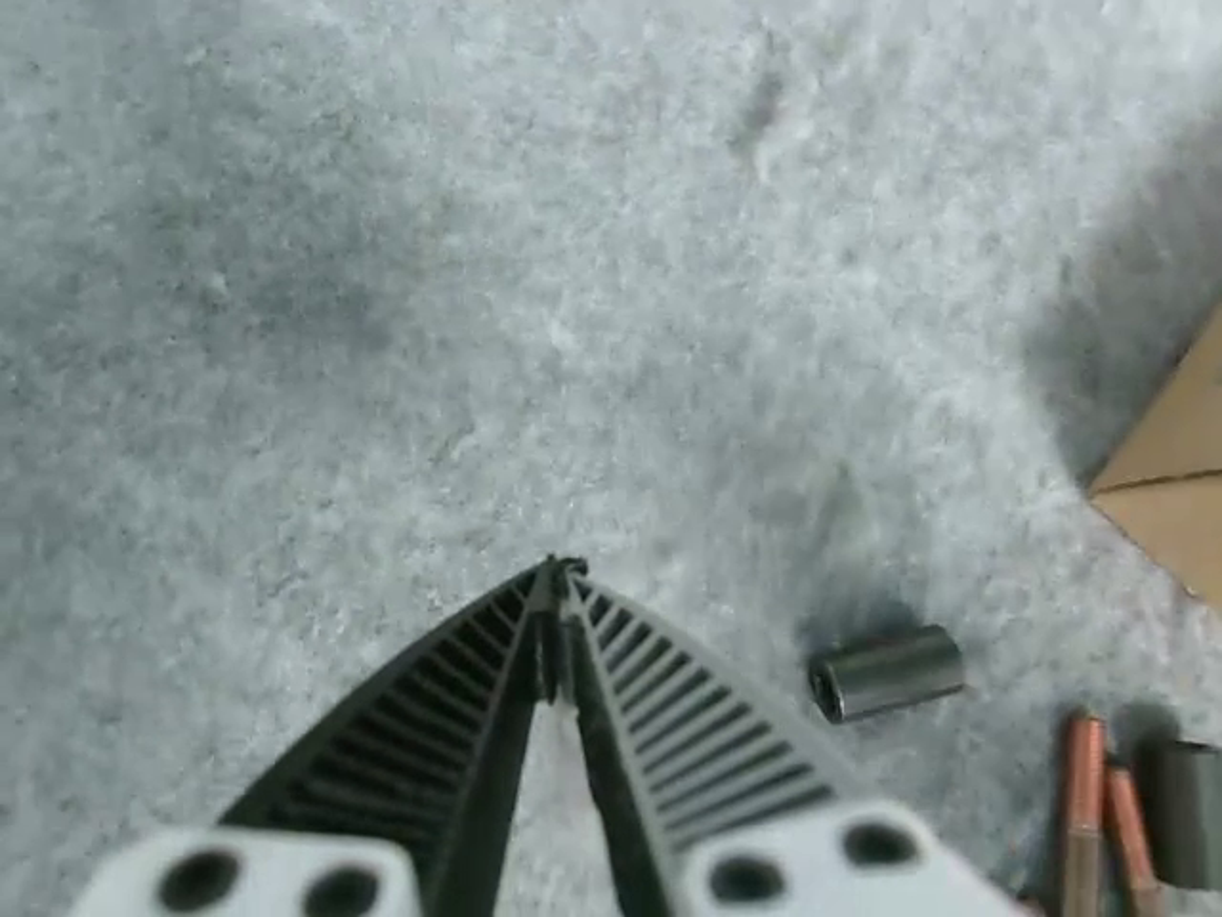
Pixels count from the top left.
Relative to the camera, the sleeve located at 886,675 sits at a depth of 203 millimetres.
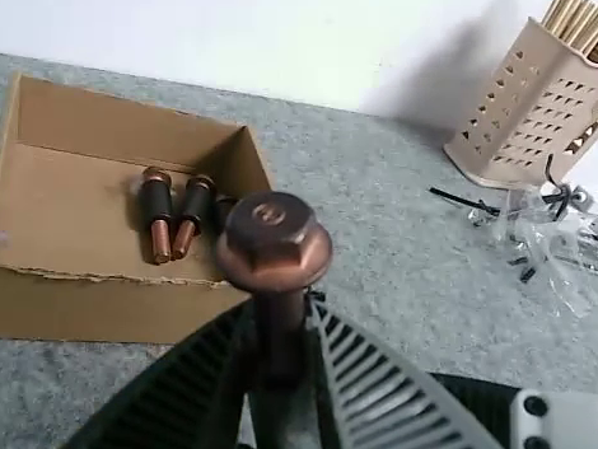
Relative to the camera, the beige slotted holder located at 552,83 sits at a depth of 502 millimetres.
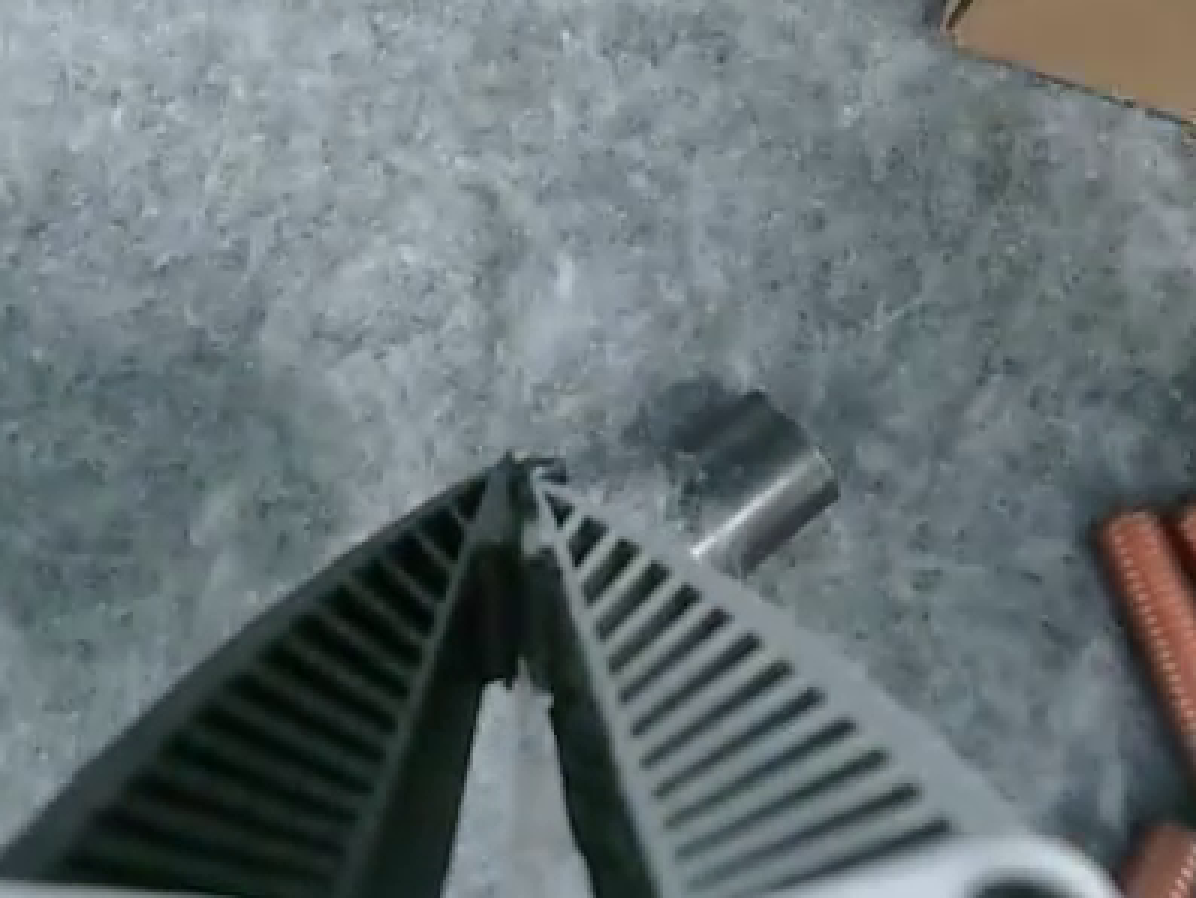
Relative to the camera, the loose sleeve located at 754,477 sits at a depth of 160 millimetres.
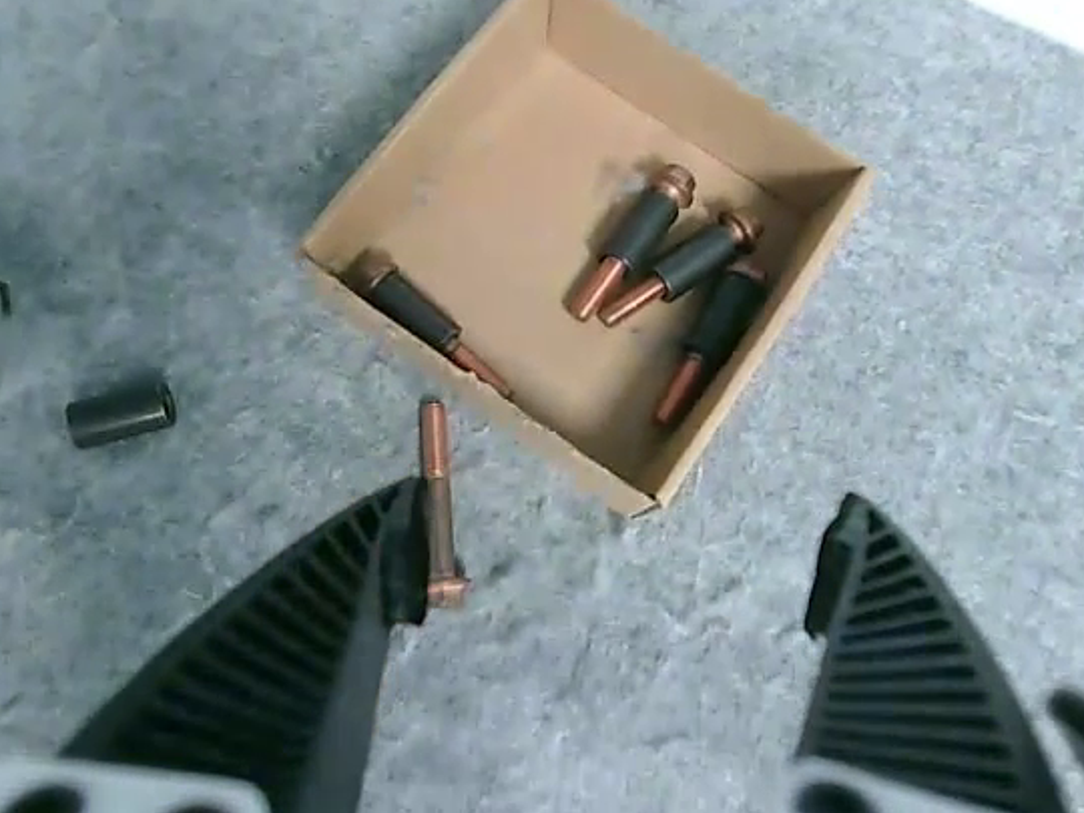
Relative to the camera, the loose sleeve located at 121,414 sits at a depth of 333 millimetres.
